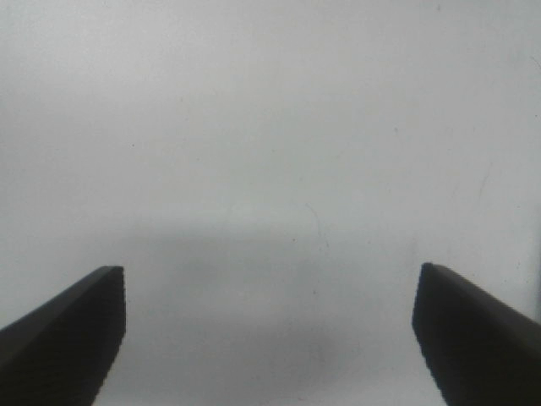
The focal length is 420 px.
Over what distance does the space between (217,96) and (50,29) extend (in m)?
0.076

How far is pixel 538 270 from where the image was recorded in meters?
0.269

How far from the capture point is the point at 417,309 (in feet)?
0.395

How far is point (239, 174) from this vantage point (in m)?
0.211

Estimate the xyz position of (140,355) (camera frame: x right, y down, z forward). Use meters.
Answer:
(-0.063, 0.083, 0.208)

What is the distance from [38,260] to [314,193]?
0.442 ft

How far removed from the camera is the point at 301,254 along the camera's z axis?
225 millimetres

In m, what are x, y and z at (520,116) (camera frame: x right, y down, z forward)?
(0.148, -0.041, 0.252)

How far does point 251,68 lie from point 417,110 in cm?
9.5

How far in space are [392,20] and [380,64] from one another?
0.023m

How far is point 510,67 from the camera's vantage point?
0.808 feet

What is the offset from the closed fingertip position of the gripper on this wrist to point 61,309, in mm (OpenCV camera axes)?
(-44, -5, -30)

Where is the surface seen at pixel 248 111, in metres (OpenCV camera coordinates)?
(-0.011, -0.037, 0.208)

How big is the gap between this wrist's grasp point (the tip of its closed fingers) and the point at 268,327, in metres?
0.113

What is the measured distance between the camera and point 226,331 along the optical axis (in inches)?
8.59

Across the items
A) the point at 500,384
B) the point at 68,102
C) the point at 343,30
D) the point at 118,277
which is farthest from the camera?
the point at 343,30

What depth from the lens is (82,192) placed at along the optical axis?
193 millimetres

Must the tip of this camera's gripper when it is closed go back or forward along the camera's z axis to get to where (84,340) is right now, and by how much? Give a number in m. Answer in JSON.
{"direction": "back", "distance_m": 0.026}

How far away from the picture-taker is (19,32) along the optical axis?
18.0 centimetres

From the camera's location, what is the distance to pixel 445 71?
0.772 ft

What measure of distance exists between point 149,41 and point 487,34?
0.184 meters

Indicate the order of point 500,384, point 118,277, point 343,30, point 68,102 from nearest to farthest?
point 500,384, point 118,277, point 68,102, point 343,30

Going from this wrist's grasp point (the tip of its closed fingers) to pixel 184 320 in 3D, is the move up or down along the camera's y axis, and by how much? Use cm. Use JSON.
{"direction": "down", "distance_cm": 3.6}

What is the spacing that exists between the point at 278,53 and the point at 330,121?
0.143 ft

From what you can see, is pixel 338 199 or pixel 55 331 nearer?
pixel 55 331

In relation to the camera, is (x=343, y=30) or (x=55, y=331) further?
(x=343, y=30)

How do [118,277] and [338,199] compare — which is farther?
[338,199]
